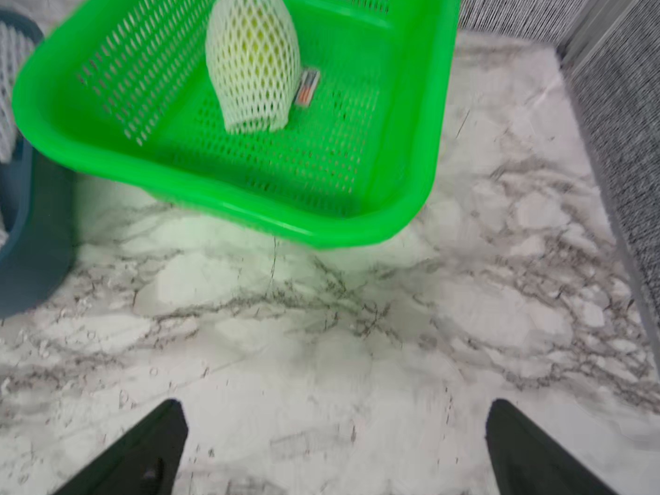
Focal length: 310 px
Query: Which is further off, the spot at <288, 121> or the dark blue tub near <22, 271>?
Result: The spot at <288, 121> is farther.
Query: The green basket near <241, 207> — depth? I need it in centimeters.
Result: Estimated at 17.9 cm.
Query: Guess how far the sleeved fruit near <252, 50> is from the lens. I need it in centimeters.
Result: I'd say 26.6 cm.
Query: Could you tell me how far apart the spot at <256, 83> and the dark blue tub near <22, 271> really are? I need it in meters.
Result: Roughly 0.207 m in a straight line.
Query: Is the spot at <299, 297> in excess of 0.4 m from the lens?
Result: No
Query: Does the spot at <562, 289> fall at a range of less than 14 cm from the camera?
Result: No
